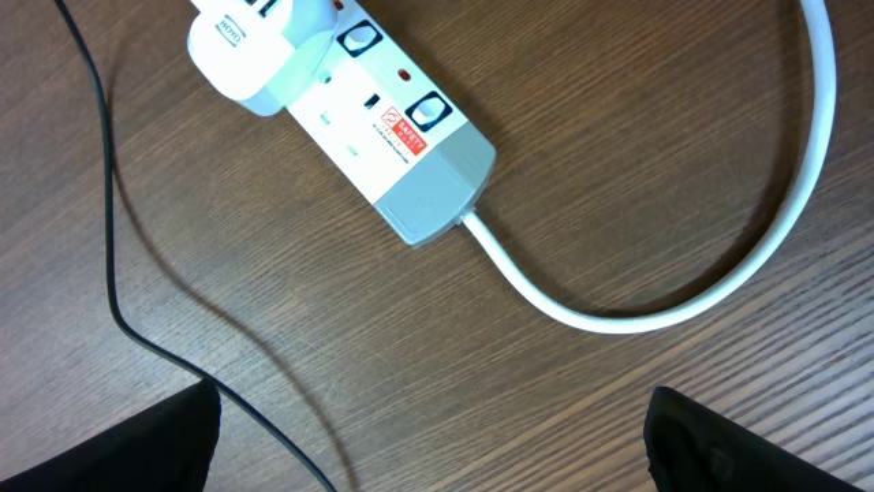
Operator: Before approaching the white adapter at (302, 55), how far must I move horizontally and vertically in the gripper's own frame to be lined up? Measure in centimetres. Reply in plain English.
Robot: Aligning the claw with the white adapter at (302, 55) in the gripper frame takes 6.2 cm to the left and 6.6 cm up.
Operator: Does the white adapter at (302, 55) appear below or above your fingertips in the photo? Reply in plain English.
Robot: In the photo, the white adapter at (302, 55) is above the fingertips.
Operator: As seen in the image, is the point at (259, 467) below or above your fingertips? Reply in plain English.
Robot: The point at (259, 467) appears below the fingertips in the image.
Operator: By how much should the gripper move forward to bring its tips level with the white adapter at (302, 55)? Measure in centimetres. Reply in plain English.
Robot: In the gripper's forward direction, the gap from the tips to the white adapter at (302, 55) measures 15.3 cm.
